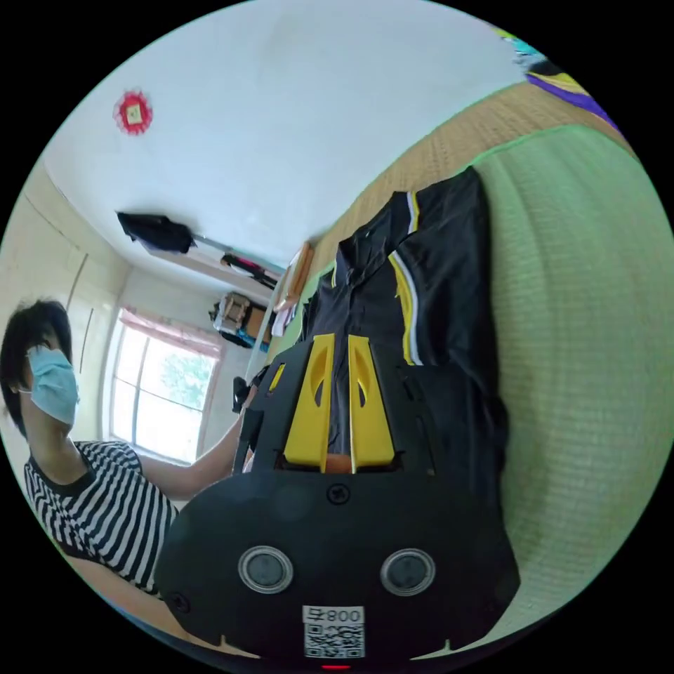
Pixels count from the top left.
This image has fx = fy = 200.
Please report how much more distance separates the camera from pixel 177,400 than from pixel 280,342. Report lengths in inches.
75.9 inches
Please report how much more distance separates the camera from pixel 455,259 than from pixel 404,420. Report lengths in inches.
5.5 inches
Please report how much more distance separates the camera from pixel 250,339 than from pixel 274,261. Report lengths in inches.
62.2 inches
